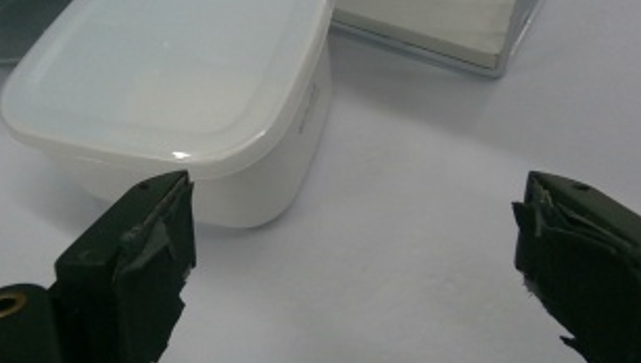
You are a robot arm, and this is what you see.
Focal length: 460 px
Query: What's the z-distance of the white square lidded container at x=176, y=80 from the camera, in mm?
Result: 174 millimetres
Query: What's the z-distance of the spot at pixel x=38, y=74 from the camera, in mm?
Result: 186 millimetres
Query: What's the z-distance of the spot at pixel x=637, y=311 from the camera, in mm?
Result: 66 millimetres
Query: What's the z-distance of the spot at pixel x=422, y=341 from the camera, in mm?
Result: 175 millimetres
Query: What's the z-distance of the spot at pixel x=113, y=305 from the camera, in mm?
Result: 66 millimetres
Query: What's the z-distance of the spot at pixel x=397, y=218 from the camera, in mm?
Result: 203 millimetres
